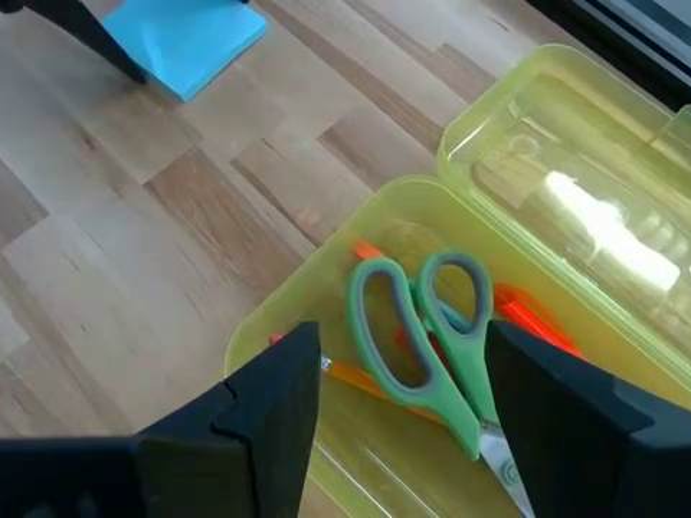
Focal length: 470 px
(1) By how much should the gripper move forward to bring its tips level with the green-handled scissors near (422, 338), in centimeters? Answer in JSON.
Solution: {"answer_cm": 8.9}
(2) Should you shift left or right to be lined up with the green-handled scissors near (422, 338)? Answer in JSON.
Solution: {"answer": "right"}
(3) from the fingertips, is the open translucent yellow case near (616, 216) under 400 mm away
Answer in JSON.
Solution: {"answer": true}
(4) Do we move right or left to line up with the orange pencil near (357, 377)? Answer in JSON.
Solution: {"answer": "left"}
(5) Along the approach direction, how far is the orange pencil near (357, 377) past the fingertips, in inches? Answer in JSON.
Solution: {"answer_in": 3.8}
